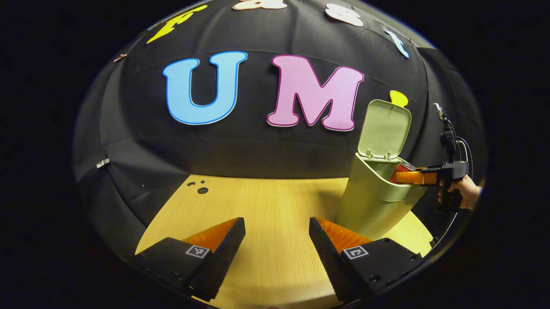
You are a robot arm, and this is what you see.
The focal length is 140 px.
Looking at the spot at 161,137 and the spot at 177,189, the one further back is the spot at 177,189.
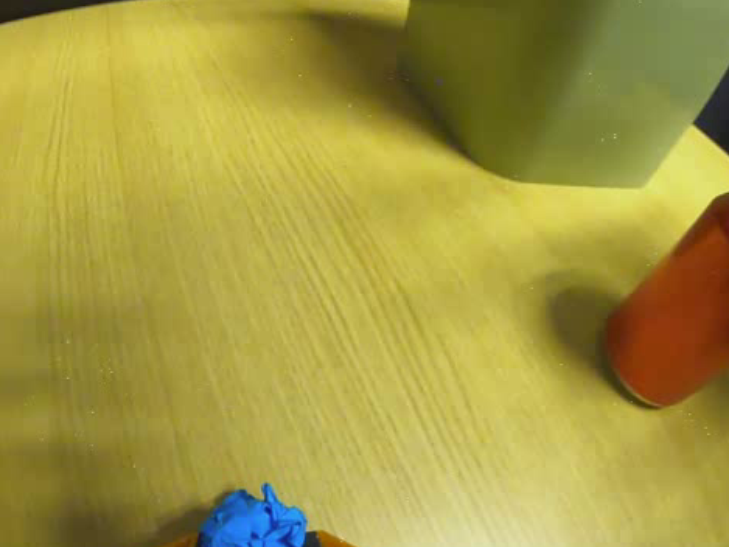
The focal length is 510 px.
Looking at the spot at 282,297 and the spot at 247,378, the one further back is the spot at 282,297.
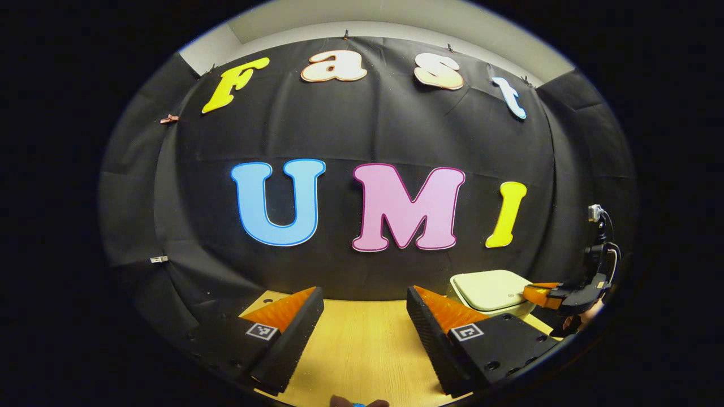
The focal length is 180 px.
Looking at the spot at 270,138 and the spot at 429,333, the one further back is the spot at 270,138.
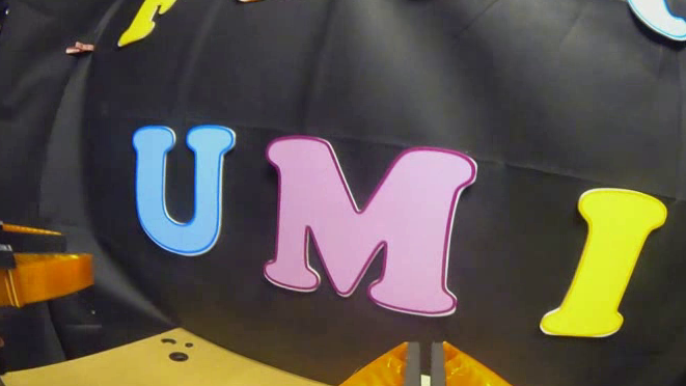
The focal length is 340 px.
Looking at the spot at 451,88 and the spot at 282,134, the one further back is the spot at 282,134.
